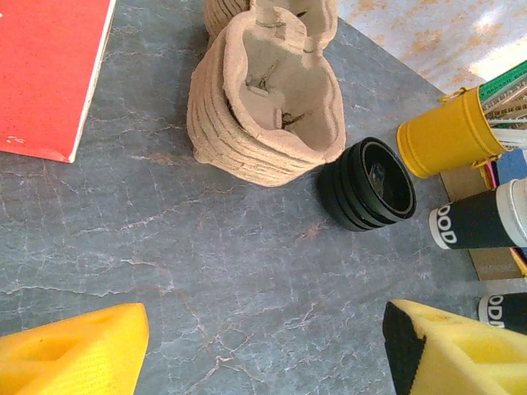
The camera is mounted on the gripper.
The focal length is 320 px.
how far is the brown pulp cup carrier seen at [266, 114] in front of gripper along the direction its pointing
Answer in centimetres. 19.5
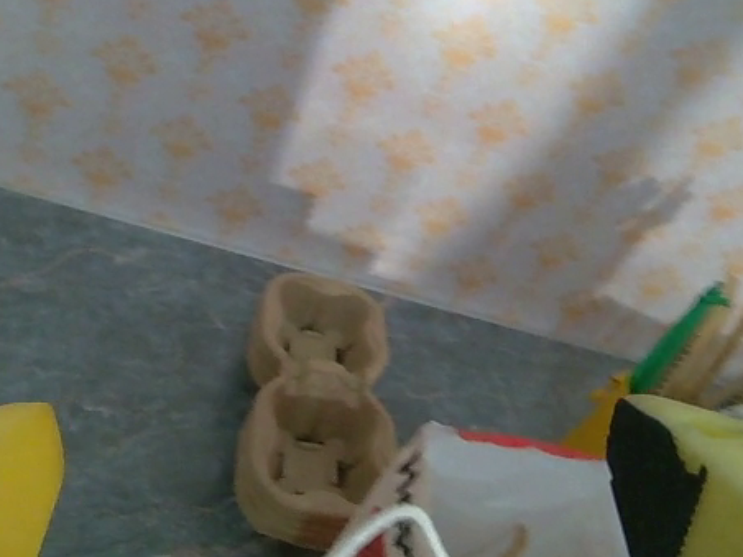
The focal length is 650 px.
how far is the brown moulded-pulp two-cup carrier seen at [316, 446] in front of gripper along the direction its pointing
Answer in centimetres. 28.9
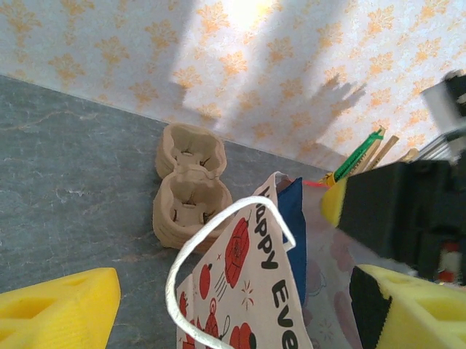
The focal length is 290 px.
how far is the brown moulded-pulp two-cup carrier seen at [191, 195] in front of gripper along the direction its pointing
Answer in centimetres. 30.9
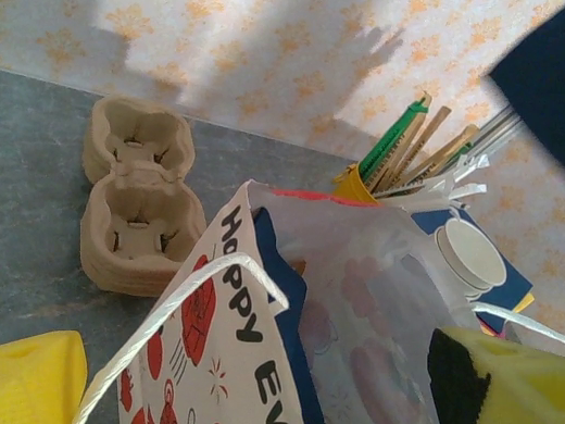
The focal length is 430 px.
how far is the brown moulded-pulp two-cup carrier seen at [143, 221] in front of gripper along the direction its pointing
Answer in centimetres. 30.3
